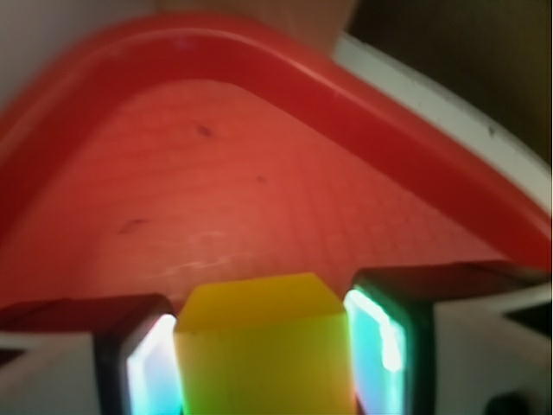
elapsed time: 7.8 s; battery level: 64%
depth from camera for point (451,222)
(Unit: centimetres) About 10.3 centimetres.
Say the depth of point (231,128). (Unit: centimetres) About 10.2 centimetres.
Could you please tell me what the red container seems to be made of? The red container seems to be made of plastic.
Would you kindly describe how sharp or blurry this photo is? The photo is rather blurry, with soft edges throughout.
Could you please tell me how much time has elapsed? The elapsed time is 7.8 s.
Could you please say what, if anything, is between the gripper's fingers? A yellow, block-like object is between the gripper's fingers.
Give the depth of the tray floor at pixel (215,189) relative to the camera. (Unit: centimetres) About 9.5 centimetres.
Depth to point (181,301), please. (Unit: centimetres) About 8.5 centimetres.
